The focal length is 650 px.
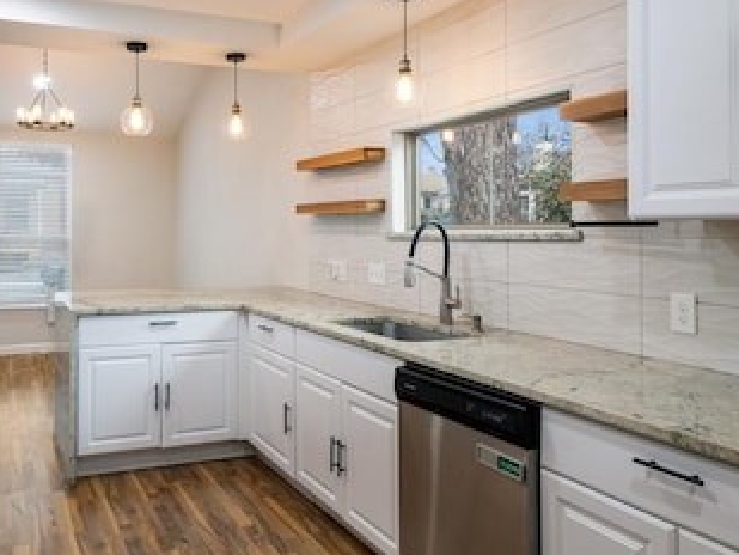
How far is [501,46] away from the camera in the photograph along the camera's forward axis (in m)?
2.87

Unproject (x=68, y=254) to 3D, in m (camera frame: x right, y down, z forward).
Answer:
(-3.24, -0.24, 6.48)

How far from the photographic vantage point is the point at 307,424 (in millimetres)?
3060

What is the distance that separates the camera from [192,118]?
6433 mm

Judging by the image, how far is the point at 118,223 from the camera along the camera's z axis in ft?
22.1

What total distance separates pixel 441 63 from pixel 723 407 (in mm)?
2019

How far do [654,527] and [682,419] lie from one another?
0.83 ft

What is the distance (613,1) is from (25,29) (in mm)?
2767

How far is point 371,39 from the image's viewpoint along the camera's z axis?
3.57 m

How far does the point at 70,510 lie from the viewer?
293 centimetres

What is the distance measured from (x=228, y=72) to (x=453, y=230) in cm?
329

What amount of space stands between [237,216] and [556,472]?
404 cm

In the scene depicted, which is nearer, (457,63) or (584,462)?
(584,462)

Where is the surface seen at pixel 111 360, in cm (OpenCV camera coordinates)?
(-136, 44, 325)

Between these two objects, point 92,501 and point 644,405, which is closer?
point 644,405

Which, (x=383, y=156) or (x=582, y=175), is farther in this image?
(x=383, y=156)

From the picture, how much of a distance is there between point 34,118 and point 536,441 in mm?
4547

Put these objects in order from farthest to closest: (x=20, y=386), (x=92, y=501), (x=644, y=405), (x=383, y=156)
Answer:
(x=20, y=386) > (x=383, y=156) > (x=92, y=501) > (x=644, y=405)

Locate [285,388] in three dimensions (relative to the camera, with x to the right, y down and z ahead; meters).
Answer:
(-0.43, 0.55, 3.24)

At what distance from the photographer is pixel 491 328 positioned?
2974 millimetres

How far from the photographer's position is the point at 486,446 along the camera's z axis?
201 centimetres

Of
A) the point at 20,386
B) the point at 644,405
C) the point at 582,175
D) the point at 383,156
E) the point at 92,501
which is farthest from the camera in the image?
the point at 20,386

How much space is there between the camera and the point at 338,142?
404 centimetres
